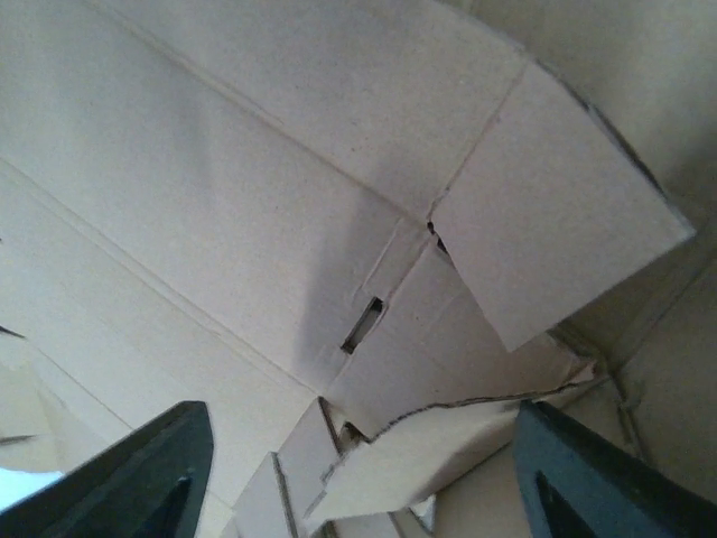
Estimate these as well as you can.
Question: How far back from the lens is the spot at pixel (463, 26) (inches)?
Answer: 3.3 in.

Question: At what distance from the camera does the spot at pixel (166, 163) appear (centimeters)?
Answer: 14.4 cm.

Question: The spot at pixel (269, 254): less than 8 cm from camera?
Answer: No.

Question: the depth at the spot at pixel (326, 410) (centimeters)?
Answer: 17.0 cm.

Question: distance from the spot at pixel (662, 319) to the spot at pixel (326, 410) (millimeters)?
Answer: 118 mm.

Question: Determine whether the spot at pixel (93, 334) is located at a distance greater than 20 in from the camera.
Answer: No.

